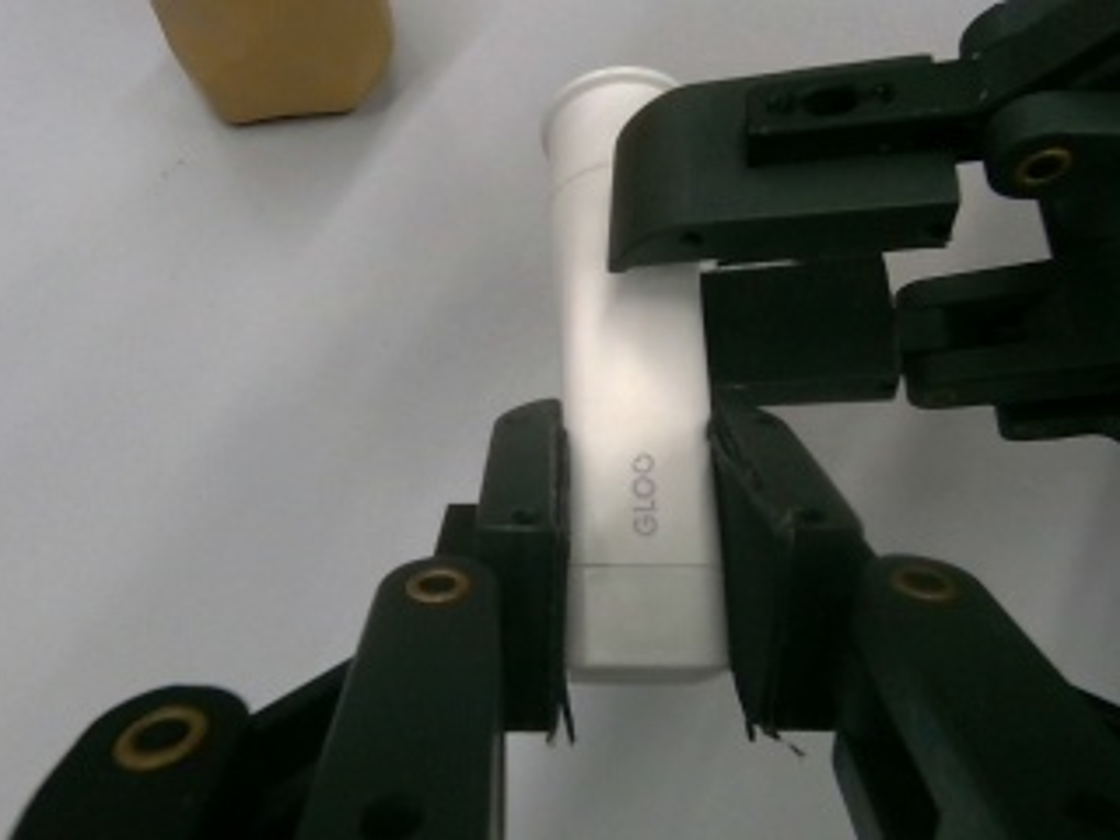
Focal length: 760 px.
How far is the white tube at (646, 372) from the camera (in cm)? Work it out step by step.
Physical size ≈ 1.6 cm
Edge pixels: (565, 377), (705, 370)
Size in the image = √((705 - 565)² + (377 - 370)²) = 140 px
Depth = focal length · physical size / size in the image = 760 · 1.6 / 140 = 8.7 cm
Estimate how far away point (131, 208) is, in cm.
23.0
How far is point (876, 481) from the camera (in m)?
0.214
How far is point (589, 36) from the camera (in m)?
0.263
